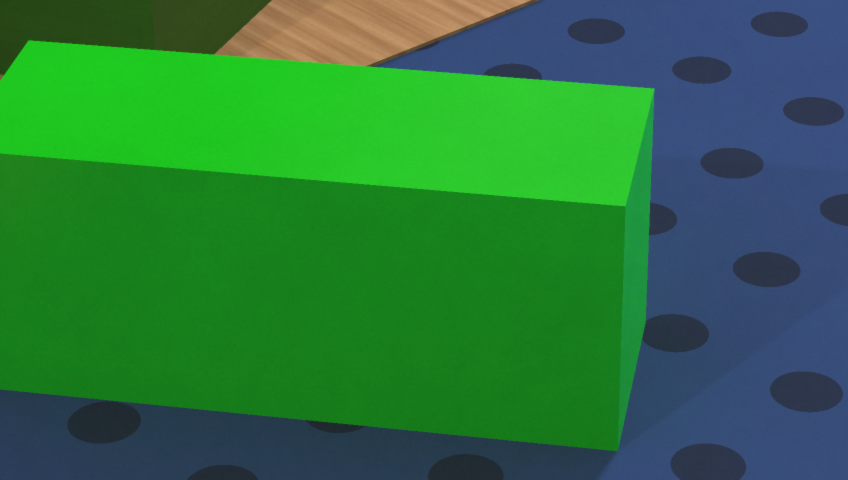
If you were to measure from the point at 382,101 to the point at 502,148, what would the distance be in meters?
0.032

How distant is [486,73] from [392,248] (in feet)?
0.547

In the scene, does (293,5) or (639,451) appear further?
(293,5)

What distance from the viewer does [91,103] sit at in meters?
0.547

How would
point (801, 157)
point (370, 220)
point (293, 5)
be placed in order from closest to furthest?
point (370, 220)
point (801, 157)
point (293, 5)

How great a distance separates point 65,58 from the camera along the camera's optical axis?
565mm

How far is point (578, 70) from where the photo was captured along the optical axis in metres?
0.683

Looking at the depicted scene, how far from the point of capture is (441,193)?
515 mm

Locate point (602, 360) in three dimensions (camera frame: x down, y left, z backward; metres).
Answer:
(0.024, -0.036, -0.528)

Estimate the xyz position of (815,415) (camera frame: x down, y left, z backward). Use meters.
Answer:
(0.037, -0.082, -0.549)

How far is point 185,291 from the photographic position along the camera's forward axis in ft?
1.766

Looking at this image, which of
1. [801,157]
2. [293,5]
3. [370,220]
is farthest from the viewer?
[293,5]

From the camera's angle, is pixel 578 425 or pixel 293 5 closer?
pixel 578 425

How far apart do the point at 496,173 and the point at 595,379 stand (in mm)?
47

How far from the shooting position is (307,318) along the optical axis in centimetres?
53.6

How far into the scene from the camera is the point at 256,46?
69.5 centimetres

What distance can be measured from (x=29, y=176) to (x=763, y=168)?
194 millimetres

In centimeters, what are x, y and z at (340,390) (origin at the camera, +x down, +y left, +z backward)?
(3.1, 1.7, -54.4)

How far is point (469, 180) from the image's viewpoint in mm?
518

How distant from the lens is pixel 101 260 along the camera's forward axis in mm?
538

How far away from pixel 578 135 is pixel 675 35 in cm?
17.4

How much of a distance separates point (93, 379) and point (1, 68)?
0.153 m

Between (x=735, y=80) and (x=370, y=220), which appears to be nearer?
(x=370, y=220)
